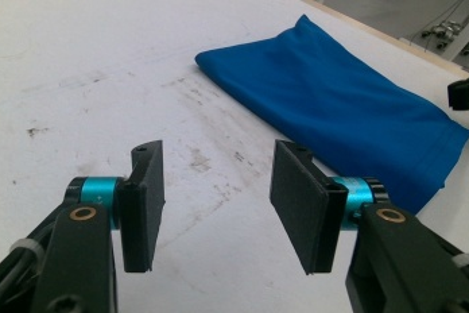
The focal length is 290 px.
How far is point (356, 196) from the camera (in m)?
0.080
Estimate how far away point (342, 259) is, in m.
0.173
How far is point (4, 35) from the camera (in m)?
0.278
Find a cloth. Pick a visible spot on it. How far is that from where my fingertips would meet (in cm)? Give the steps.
Where the fingertips would meet: at (219, 167), depth ~ 11.2 cm
Cloth: at (338, 108), depth ~ 27.9 cm
Forward = object depth - fingertip depth = 27.9 - 11.2 = 16.7 cm
Right of the fingertips ~ 13.0 cm
Down from the fingertips ~ -5.3 cm
Straight-line distance = sqrt(forward**2 + right**2 + down**2) = sqrt(16.7**2 + 13.0**2 + (-5.3)**2) = 21.8 cm
